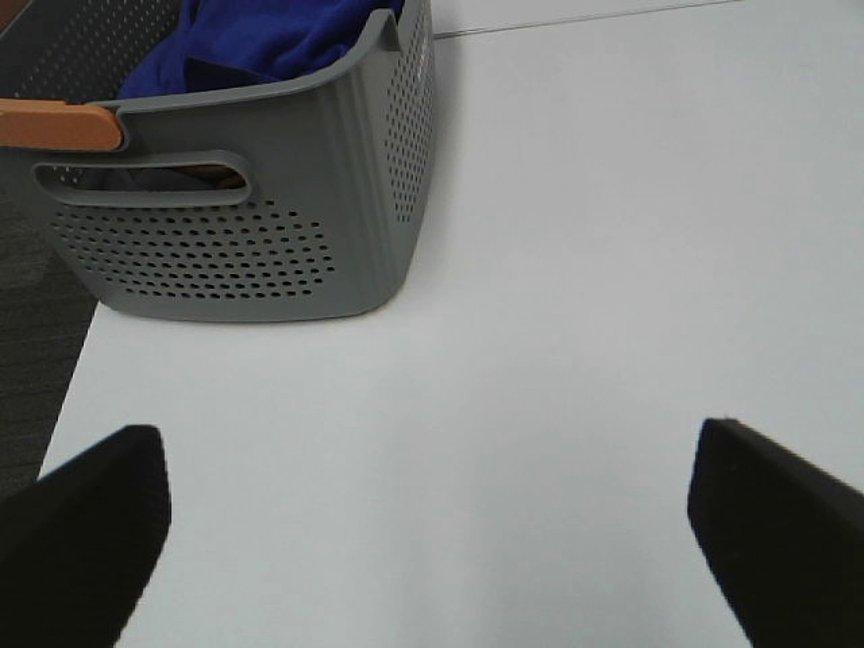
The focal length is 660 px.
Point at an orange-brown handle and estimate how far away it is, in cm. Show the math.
Location: (61, 124)
Edge pixels: (60, 151), (62, 102)
Span in the image = √((62 − 60)² + (151 − 102)²) = 49 px
True span ≈ 2.5 cm
Depth = focal length × true span ÷ span in the image = 660 × 2.5 ÷ 49 = 33.7 cm
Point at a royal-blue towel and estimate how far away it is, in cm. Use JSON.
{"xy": [263, 38], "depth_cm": 55.4}
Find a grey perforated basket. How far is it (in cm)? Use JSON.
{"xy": [257, 230], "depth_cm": 38.6}
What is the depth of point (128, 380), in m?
0.450
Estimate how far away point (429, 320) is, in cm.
45.7
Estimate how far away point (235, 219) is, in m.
0.378
